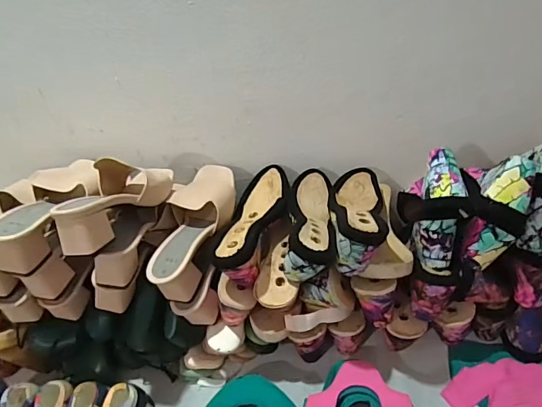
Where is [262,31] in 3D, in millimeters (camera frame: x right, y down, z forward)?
(-12, -249, 622)

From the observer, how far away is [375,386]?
1.969ft

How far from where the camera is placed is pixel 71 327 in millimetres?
680

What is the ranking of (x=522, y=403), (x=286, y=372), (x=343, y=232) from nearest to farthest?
(x=343, y=232)
(x=522, y=403)
(x=286, y=372)

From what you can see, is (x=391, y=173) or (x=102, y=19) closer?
(x=102, y=19)

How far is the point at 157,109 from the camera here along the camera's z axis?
0.676m

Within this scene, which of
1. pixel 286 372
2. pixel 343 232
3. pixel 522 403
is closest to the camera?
pixel 343 232

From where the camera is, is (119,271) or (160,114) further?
(160,114)

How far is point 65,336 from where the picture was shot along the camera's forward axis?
68.0 cm

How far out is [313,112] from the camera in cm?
69.0

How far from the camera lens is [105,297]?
1.999ft

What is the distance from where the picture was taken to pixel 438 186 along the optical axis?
0.558 meters

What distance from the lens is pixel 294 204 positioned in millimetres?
671

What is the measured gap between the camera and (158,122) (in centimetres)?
69.3

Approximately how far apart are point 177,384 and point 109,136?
1.368 feet

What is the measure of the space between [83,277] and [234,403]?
287 millimetres

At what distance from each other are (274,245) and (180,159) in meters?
0.223

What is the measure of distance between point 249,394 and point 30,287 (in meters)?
0.339

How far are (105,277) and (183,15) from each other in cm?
37.1

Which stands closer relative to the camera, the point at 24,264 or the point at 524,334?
the point at 24,264

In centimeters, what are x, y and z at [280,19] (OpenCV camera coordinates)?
(1.4, -26.4, 61.6)

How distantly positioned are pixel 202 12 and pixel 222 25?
31 millimetres

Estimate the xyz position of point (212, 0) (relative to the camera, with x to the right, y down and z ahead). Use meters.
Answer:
(-0.080, -0.277, 0.591)
